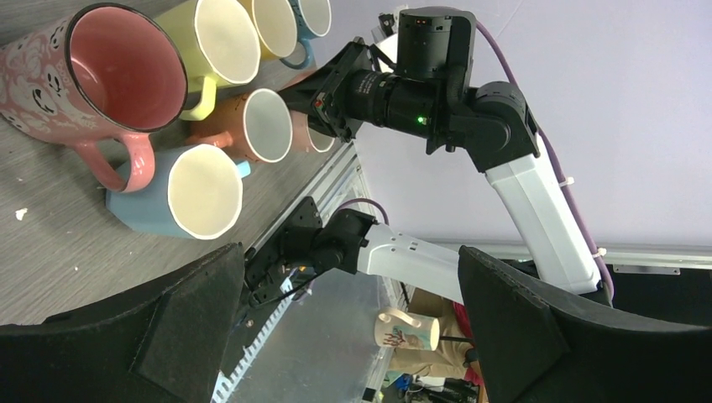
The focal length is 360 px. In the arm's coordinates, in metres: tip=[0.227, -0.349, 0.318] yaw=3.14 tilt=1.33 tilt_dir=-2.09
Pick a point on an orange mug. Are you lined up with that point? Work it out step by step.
Orange mug: pixel (245, 128)
Spot straight below the gripper: (13, 248)
Offset right in the image ~ 0.136 m
Offset up in the image ~ 0.123 m
Image right, in the arm's axes = (cos(yaw), sin(yaw)) = (cos(3.14), sin(3.14)) = (-1.000, 0.002)
Image up, in the arm's axes = (-sin(yaw), cos(yaw)) = (-0.002, -1.000)
Move = offset right * image right + offset up * image up = 0.136 * (-1.000, 0.002) + 0.123 * (-0.002, -1.000) = (-0.136, -0.123) m
Goal = tip + move = (0.227, -0.349) + (-0.136, -0.123) = (0.091, -0.472) m
Distance to move = sqrt((-0.136)**2 + (-0.123)**2) = 0.183 m
Lined up (within 0.02 m)? 0.183 >= 0.02, so no
